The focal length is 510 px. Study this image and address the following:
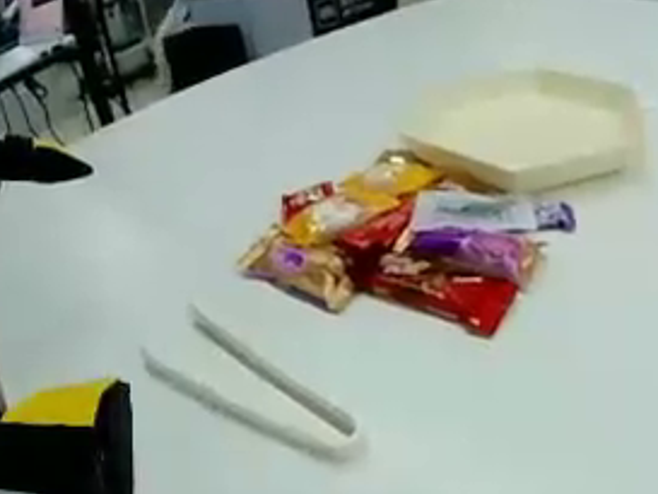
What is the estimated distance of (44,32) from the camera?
80.1 cm

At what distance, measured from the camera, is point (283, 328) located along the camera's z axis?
299mm

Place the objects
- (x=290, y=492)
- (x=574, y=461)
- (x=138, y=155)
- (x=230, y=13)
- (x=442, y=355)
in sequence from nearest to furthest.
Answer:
(x=574, y=461), (x=290, y=492), (x=442, y=355), (x=138, y=155), (x=230, y=13)

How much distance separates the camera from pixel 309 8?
2.181m

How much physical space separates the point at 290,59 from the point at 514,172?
0.596 m

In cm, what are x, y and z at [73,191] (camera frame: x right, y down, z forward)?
(-29.6, -5.2, 53.3)

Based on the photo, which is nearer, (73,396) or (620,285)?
(73,396)

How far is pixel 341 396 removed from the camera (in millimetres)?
249

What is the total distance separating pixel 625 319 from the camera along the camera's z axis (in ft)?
0.782

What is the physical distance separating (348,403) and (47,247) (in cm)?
35.0

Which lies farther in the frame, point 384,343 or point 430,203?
point 430,203

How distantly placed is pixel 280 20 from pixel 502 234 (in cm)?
232.7

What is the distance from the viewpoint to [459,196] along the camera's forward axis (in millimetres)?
348

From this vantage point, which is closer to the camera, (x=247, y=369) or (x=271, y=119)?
(x=247, y=369)

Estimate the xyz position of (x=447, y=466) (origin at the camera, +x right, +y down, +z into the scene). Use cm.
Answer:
(4.7, 9.7, 20.3)

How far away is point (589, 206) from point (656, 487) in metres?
0.216

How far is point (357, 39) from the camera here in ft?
2.757

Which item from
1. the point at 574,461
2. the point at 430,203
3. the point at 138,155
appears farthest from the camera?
the point at 138,155

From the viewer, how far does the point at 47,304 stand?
0.364m

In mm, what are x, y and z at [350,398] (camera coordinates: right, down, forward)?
(9, 76, 246)

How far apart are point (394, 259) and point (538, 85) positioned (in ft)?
0.968

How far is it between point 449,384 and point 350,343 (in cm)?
6.2

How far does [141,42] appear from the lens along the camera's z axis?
424.4 centimetres
